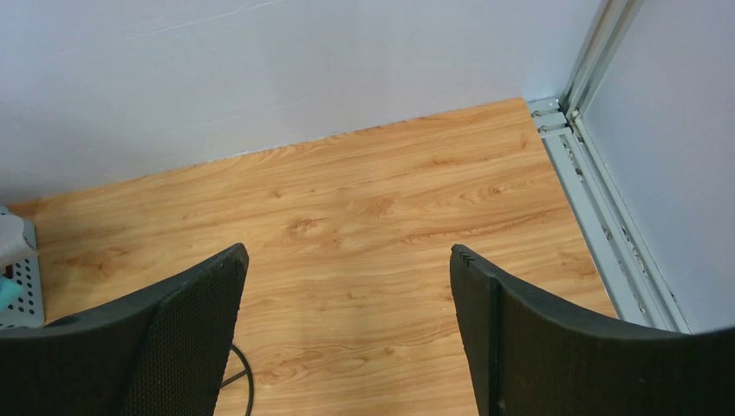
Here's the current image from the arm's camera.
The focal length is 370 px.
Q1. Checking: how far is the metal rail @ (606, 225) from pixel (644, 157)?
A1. 9.6 cm

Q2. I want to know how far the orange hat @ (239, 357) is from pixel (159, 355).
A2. not found

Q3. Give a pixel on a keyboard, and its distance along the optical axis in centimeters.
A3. not found

